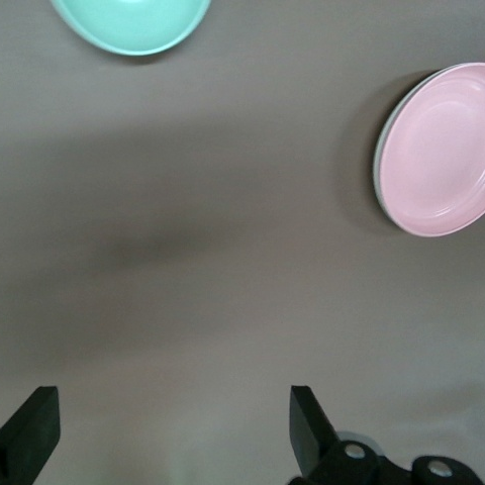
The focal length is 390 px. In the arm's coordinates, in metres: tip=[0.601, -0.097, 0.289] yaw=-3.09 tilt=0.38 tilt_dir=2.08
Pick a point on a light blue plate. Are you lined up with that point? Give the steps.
Light blue plate: pixel (128, 27)
Spot straight below the gripper: (141, 193)
Error right in the picture ≈ 0.000 m
Error up in the picture ≈ 0.160 m
Picture right, in the arm's axes = (cos(yaw), sin(yaw)) = (cos(-3.09), sin(-3.09)) = (-0.999, -0.052)
Picture up, in the arm's axes = (-sin(yaw), cos(yaw)) = (0.052, -0.999)
Move = error right × picture right + error up × picture up = 0.000 × (-0.999, -0.052) + 0.160 × (0.052, -0.999) = (0.008, -0.160) m
Target = tip + move = (0.601, -0.097) + (0.008, -0.160) = (0.609, -0.257) m
Distance to move = √(0.008² + (-0.160)²) = 0.160 m
Lined up (within 0.02 m)? 0.160 ≥ 0.02, so no
